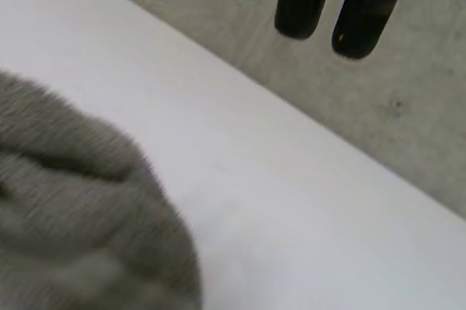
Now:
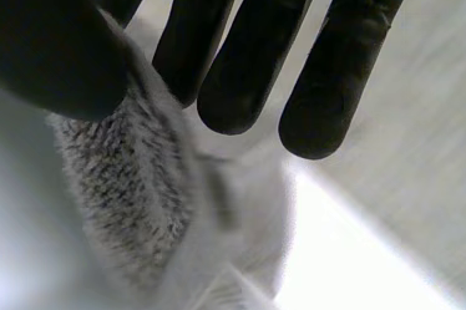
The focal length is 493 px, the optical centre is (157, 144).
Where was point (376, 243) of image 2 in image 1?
[429, 210]
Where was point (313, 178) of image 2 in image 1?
[361, 156]
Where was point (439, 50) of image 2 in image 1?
out of view
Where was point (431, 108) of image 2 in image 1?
out of view
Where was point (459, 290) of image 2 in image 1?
out of view
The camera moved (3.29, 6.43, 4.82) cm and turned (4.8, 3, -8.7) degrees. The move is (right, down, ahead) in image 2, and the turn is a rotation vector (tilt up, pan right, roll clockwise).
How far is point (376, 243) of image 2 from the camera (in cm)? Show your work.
Same point in image 1: (429, 210)
Lens distortion: small
Corrected for the turn = (429, 210) rotated by (-4.8, -3, 8.7) degrees = (385, 289)
Shift in y = 289 - 243 = 46 px
Pixels from centre = 289 - 144 = 145 px
Depth = (focal length * move down - pixels from centre * move ahead) / shift = (493 * 6.43 - 145 * 4.82) / 46 = (3169.99 - 698.9) / 46 = 2471.09 / 46 = 53.7 cm
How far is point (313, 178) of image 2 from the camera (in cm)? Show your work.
Same point in image 1: (361, 156)
Lens distortion: small
Corrected for the turn = (361, 156) rotated by (-4.8, -3, 8.7) degrees = (326, 225)
Shift in y = 225 - 178 = 47 px
Pixels from centre = 225 - 144 = 81 px
Depth = (focal length * move down - pixels from centre * move ahead) / shift = (493 * 6.43 - 81 * 4.82) / 47 = (3169.99 - 390.42) / 47 = 2779.57 / 47 = 59.1 cm
